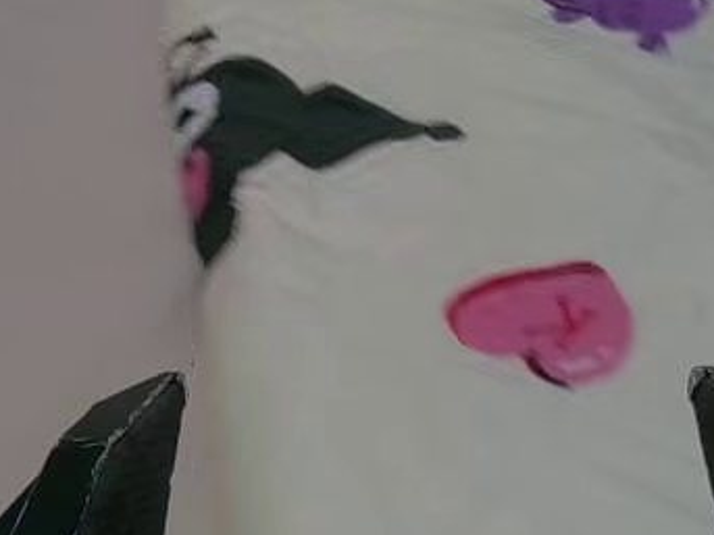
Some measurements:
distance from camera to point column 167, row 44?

0.546m

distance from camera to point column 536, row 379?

0.294m

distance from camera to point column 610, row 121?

0.418m

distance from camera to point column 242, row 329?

0.333m

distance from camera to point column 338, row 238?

0.364m

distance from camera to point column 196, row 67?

0.492m

